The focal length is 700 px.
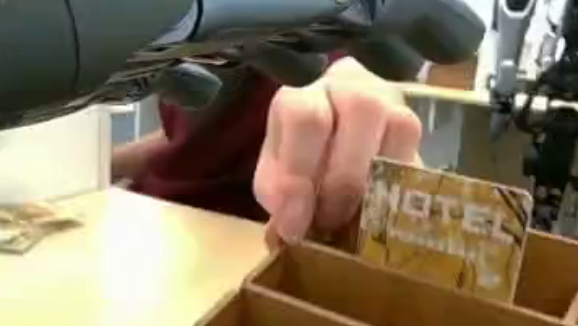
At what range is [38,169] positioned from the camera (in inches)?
27.79

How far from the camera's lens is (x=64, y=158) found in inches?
29.18

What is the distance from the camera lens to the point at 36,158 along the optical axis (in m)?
0.70

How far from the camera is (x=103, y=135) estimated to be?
31.21 inches

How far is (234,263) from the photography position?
0.62m

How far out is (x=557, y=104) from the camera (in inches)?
96.25
